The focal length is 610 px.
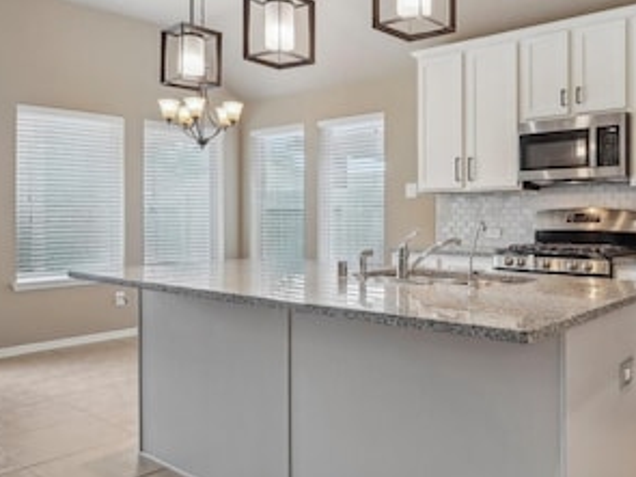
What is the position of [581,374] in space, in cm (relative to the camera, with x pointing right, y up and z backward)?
(75, -39, -165)

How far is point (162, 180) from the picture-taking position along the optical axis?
256 inches

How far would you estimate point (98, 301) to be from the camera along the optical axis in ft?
19.9

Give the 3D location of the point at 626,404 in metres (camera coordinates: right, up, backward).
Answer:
(1.04, -0.56, -1.93)

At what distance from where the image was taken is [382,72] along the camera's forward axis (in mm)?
5574

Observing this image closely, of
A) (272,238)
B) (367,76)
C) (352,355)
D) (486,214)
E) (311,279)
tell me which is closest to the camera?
(352,355)

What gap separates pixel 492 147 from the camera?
14.1 ft

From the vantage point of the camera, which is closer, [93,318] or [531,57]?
[531,57]

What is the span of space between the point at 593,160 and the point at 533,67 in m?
0.81

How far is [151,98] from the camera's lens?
6.29 metres

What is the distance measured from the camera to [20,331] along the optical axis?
565 cm

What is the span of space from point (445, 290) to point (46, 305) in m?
4.52

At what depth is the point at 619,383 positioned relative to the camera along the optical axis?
1.87m

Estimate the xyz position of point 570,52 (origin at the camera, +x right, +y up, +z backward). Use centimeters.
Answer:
(168, 123, -379)

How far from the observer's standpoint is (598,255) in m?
3.43

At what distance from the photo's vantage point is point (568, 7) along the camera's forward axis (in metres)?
3.98

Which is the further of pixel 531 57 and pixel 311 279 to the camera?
pixel 531 57

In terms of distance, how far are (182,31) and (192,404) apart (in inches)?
65.2

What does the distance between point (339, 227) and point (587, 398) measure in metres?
4.58

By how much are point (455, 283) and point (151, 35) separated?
4.85 meters

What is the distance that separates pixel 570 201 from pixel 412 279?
229 cm

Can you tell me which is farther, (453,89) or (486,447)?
(453,89)

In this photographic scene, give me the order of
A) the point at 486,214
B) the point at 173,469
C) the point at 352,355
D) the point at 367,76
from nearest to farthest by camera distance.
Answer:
the point at 352,355
the point at 173,469
the point at 486,214
the point at 367,76
